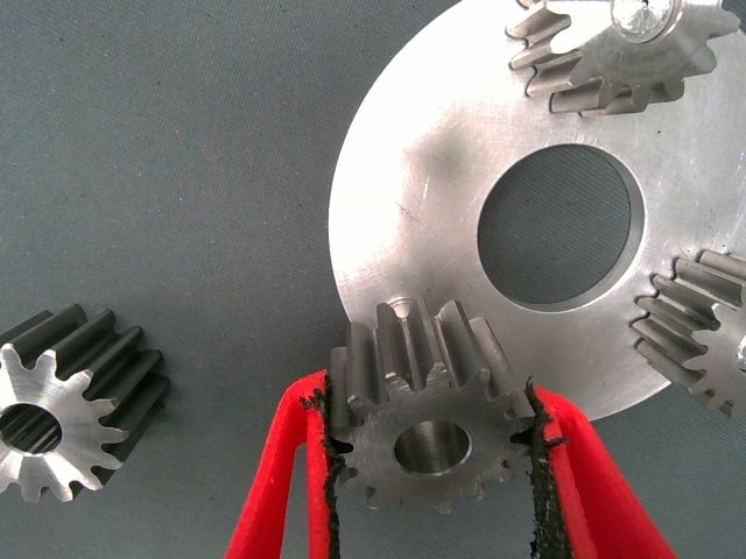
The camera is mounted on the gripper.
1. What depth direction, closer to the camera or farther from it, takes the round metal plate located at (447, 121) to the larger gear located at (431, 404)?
closer
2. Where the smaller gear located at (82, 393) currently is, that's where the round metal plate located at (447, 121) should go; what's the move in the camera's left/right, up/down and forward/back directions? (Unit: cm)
9.8 left, 7.4 down and 0.6 back
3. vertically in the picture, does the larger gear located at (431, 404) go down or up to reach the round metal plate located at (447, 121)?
up
